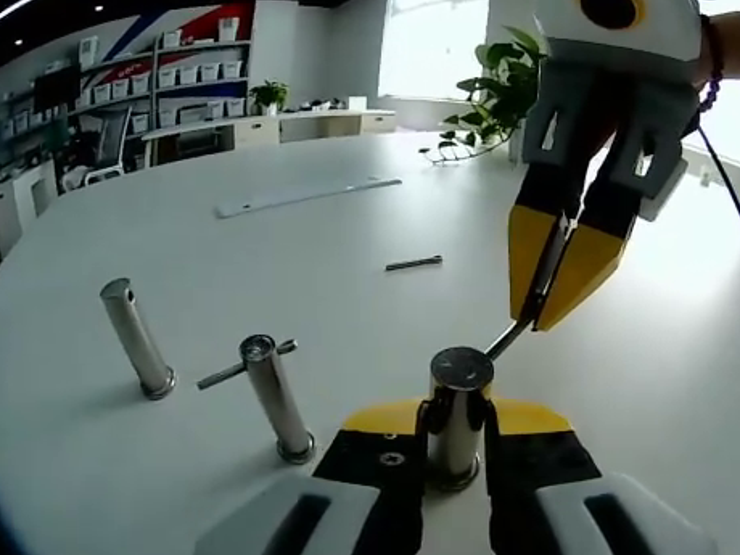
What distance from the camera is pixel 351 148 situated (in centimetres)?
84.7

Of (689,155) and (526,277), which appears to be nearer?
(526,277)

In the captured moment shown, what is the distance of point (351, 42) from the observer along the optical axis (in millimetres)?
4327

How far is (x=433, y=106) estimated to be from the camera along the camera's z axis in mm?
3324

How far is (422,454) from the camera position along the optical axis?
0.078 metres

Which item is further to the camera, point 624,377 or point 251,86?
point 251,86

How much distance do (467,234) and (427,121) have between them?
3581 mm

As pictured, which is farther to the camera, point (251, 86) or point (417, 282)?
point (251, 86)

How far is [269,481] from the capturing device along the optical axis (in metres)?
0.124

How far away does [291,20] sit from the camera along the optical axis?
427.8cm

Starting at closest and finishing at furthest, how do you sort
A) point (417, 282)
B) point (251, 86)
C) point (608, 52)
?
point (608, 52), point (417, 282), point (251, 86)

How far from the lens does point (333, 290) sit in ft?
0.847

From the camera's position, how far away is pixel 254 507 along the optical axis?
55 mm

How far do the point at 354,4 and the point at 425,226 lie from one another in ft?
18.210

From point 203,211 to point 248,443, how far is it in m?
0.374

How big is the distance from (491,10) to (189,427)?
11.346 feet

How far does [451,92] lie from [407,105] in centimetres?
69.5

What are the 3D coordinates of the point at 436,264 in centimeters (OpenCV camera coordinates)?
(5.8, -1.1, 29.2)

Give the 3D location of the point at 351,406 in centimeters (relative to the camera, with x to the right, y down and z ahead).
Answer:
(-1.2, 6.4, 16.3)

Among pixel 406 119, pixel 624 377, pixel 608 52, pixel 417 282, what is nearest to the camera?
pixel 608 52

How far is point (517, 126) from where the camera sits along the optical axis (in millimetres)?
658

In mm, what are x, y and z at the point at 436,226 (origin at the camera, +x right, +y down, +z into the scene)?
(74, -58, 372)

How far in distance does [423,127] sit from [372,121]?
65.5 centimetres
